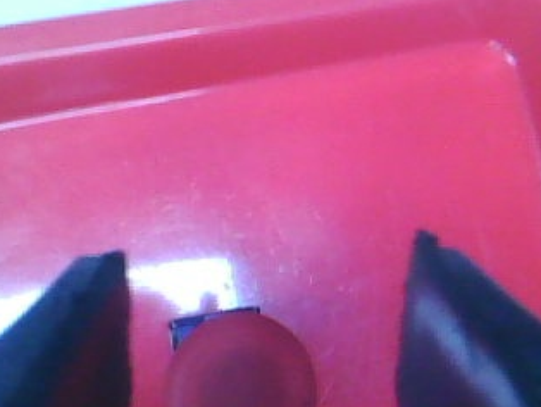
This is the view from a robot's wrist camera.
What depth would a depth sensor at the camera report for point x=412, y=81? 12.1 inches
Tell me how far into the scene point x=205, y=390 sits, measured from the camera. 8.3 inches
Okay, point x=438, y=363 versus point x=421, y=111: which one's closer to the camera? Point x=438, y=363
